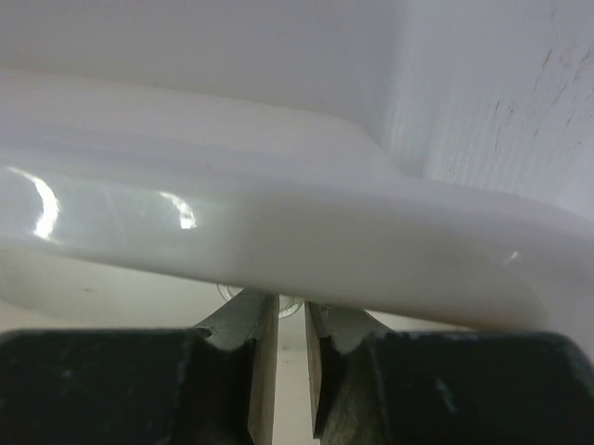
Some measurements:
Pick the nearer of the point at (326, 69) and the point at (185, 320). The point at (326, 69) is closest.
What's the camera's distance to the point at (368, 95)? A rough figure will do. Its depth is about 196 mm.
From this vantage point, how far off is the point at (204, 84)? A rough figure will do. That's 199 mm.
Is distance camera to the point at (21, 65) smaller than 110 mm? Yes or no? No.
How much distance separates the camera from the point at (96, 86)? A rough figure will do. It's about 203 mm away.
